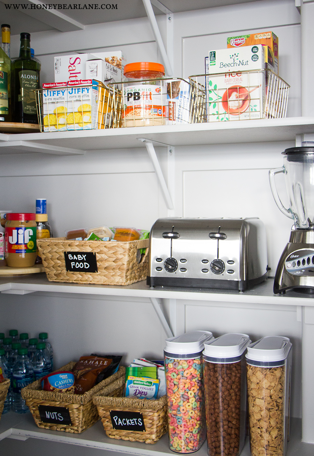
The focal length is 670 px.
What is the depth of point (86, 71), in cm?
196.8
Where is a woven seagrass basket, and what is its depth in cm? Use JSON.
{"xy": [107, 261], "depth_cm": 191.5}
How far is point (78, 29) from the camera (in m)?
2.246
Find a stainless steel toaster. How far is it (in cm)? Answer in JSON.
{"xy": [208, 253], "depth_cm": 179.8}
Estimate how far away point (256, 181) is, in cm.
205.6
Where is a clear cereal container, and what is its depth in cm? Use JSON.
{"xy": [186, 390], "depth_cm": 183.4}
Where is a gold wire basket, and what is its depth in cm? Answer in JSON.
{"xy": [239, 96], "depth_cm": 180.0}
